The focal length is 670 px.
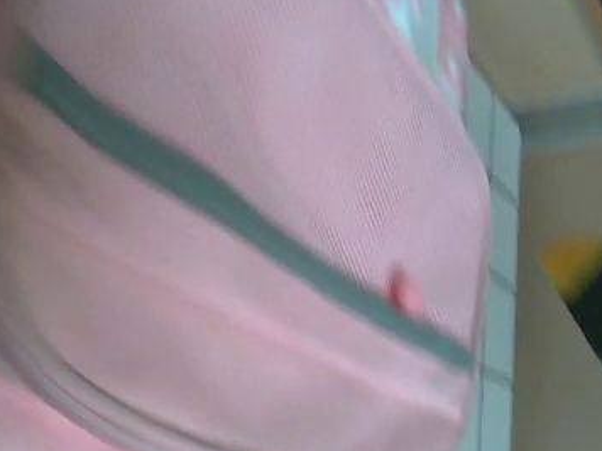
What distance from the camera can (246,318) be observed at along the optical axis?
6.69 inches

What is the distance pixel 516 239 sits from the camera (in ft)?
2.592

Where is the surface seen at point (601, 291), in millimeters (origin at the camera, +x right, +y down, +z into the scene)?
(132, 30, 317)

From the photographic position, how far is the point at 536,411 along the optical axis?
0.764 metres

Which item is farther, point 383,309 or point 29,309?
point 383,309

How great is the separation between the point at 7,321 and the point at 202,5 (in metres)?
0.088

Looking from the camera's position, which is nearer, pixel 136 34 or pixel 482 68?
pixel 136 34

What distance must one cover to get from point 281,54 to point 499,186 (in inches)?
23.63

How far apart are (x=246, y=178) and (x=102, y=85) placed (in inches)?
1.93

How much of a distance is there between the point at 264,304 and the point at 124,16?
0.260 ft

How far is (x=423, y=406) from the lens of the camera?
9.35 inches

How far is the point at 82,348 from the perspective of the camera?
13.8 cm

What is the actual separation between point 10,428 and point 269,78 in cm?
11.1

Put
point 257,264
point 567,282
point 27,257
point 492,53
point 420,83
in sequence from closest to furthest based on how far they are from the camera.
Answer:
point 27,257 → point 257,264 → point 420,83 → point 567,282 → point 492,53

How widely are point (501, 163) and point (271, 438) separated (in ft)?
2.078

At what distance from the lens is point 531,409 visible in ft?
2.515

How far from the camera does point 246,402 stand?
0.173 meters

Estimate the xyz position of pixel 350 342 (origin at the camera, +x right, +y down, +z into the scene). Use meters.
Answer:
(0.015, 0.036, 0.208)

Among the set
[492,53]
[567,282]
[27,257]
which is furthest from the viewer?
[492,53]

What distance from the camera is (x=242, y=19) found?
17.5cm

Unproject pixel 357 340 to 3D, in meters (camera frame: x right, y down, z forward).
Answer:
(0.017, 0.036, 0.211)

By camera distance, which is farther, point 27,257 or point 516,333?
point 516,333

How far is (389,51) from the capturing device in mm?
233
